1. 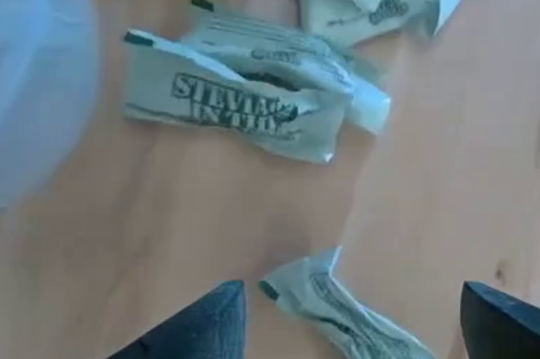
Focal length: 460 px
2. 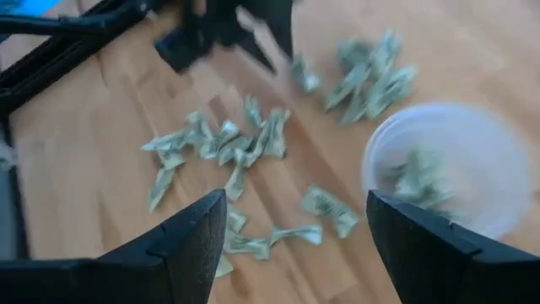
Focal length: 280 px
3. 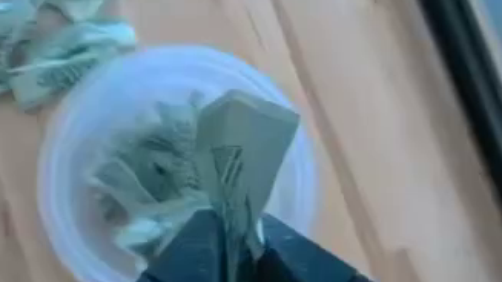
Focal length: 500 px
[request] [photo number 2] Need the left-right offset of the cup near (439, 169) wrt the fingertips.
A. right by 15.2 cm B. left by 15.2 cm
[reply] A.
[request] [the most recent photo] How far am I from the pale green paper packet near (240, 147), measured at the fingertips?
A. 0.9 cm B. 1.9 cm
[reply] B.
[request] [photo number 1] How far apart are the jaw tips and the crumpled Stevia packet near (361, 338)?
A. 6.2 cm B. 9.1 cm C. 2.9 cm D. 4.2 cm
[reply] C.
